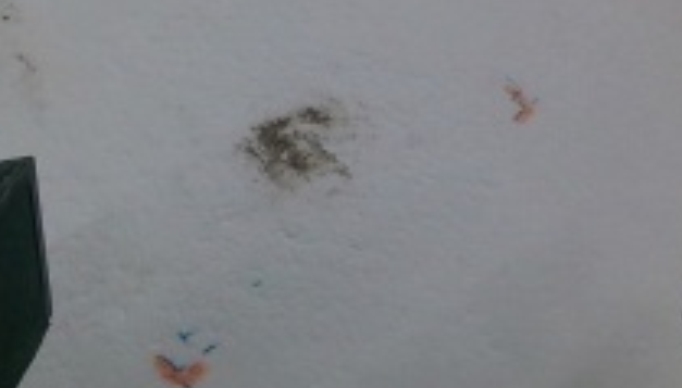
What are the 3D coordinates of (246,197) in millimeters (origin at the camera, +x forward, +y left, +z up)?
(146, 20, 0)

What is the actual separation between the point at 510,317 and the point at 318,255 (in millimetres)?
39

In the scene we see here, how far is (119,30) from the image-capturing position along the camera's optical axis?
16.5 centimetres

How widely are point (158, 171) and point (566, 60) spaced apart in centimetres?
10.5

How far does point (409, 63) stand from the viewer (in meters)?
0.172

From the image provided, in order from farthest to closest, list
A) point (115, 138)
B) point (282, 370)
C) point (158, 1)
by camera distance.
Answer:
point (158, 1) → point (115, 138) → point (282, 370)

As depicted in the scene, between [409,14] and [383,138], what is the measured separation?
1.63 inches

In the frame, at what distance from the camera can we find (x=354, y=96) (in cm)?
16.5

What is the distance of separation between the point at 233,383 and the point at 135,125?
0.197 ft

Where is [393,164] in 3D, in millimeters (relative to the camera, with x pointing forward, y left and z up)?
(156, -11, 7)

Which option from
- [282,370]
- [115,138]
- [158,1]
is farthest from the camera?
[158,1]

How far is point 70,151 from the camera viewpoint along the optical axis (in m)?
0.145

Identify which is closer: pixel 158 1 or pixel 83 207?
pixel 83 207

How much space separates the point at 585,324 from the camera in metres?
0.142

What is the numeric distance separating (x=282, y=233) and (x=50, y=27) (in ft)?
0.251

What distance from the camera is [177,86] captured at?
15.9cm

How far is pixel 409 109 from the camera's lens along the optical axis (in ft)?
0.540

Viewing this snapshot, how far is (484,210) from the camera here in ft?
0.503

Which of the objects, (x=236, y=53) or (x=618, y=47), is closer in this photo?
(x=236, y=53)

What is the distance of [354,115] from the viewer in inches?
6.36

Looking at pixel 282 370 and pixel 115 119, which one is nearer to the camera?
pixel 282 370

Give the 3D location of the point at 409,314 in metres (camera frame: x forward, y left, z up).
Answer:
(0.138, -0.013, -0.023)

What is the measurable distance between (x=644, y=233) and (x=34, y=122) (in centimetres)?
13.3
